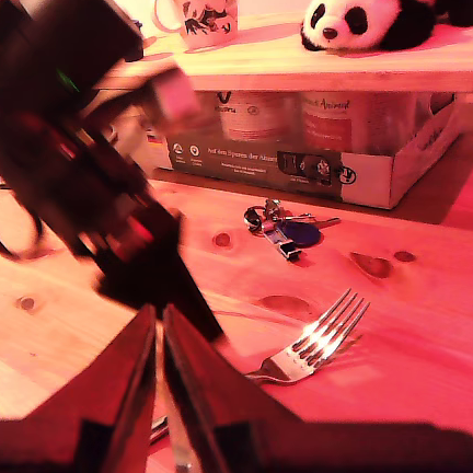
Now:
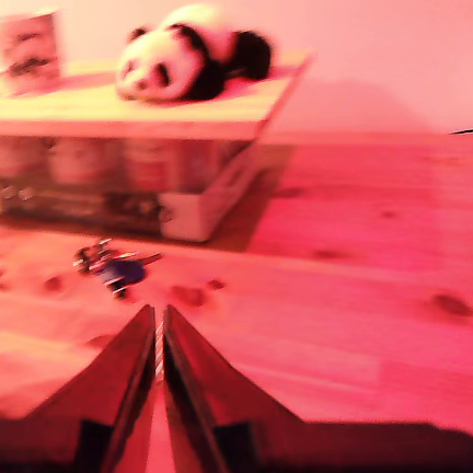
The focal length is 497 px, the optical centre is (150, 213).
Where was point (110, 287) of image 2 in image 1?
[281, 248]
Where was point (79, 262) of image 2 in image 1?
[249, 220]
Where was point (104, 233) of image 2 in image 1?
[275, 194]
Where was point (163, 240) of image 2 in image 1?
[342, 204]
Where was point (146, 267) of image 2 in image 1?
[322, 231]
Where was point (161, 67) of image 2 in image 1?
[356, 11]
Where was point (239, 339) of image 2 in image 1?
[432, 318]
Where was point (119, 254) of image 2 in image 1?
[293, 215]
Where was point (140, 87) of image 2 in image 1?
[330, 34]
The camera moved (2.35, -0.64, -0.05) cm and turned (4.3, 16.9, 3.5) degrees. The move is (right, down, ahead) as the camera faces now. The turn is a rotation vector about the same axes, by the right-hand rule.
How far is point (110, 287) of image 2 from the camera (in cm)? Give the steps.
Same point in image 1: (281, 248)
Lens distortion: small
Without the rotation = (281, 248) rotated by (-4.3, -16.9, -3.5) degrees = (135, 281)
Parallax in x = 135 - 110 = 25 px
Pixels from centre = 135 - 150 = -15 px
Depth = (focal length · move right - pixels from centre · move ahead) / parallax = (497 · 2.35 - (-15) · (-0.05)) / 25 = (1167.95 - 0.75) / 25 = 1167.2 / 25 = 46.7 cm
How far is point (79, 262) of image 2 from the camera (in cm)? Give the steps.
Same point in image 1: (249, 220)
Lens distortion: small
Without the rotation = (249, 220) rotated by (-4.3, -16.9, -3.5) degrees = (102, 256)
Parallax in x = 102 - 79 = 23 px
Pixels from centre = 102 - 150 = -48 px
Depth = (focal length · move right - pixels from centre · move ahead) / parallax = (497 · 2.35 - (-48) · (-0.05)) / 23 = (1167.95 - 2.4) / 23 = 1165.55 / 23 = 50.7 cm
